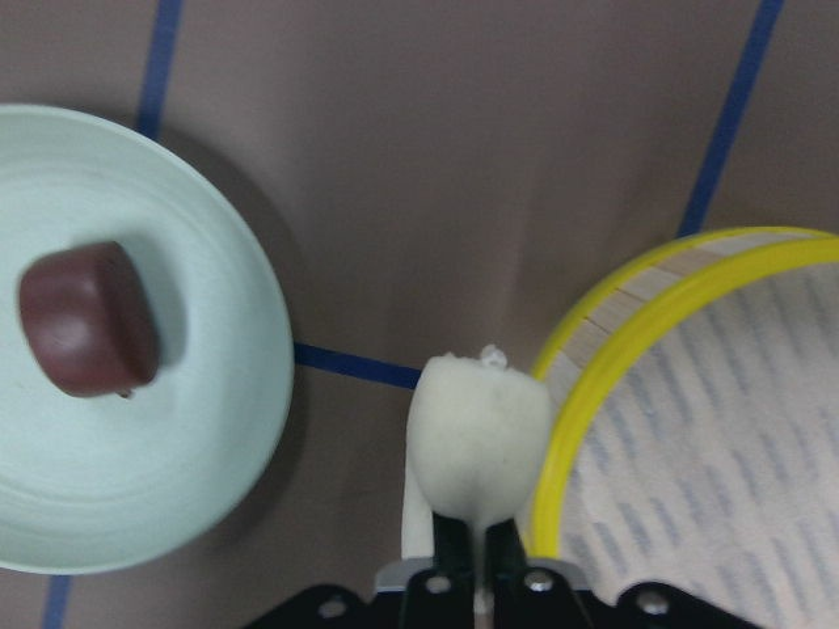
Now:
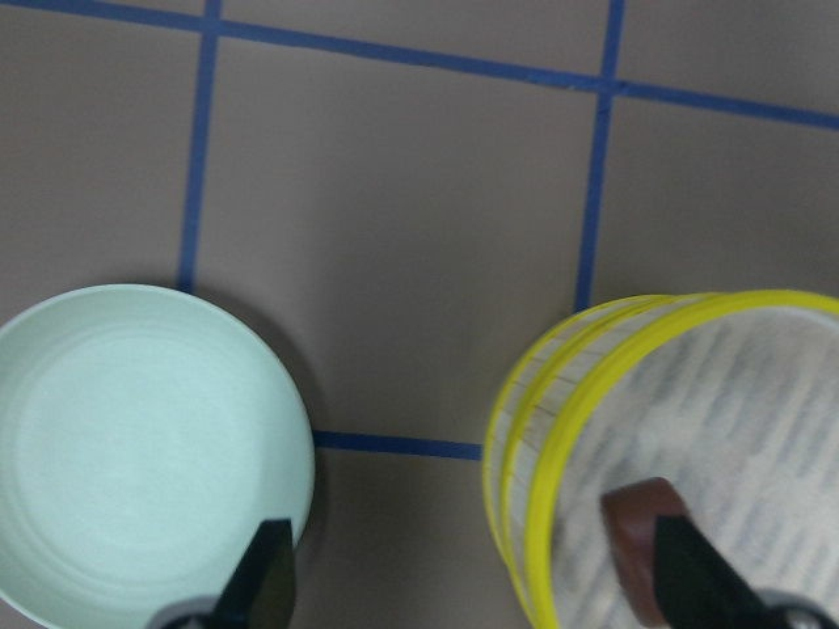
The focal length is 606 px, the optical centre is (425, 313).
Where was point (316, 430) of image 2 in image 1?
[301, 340]
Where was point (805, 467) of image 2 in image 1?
out of view
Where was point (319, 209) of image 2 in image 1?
[342, 40]
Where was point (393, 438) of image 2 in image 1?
[401, 369]
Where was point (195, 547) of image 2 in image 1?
[136, 463]
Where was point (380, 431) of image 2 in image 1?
[385, 358]
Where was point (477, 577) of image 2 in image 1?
hidden
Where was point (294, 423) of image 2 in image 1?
[273, 333]
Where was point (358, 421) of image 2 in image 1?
[358, 340]
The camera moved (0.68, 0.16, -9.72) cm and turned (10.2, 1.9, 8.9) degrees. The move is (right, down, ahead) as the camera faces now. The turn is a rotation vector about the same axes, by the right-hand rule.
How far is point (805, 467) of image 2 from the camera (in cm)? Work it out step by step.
In image 1: out of view, so can't triangulate
Depth by eye ≈ 31.0 cm
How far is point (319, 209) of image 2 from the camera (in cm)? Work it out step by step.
In image 1: (342, 40)
Lens distortion: small
Corrected for the turn = (342, 40) rotated by (-10.2, -1.9, -8.9) degrees = (296, 176)
Disparity in y = 176 − 209 = -33 px
Pixels from centre = 176 − 313 = -137 px
Depth = (focal length × move down − pixels from centre × move ahead) ÷ disparity = (606 × 0.16 − (-137) × (-9.72)) ÷ (-33) = (96.96 − 1331.64) ÷ (-33) = -1234.68 ÷ (-33) = 37.4 cm
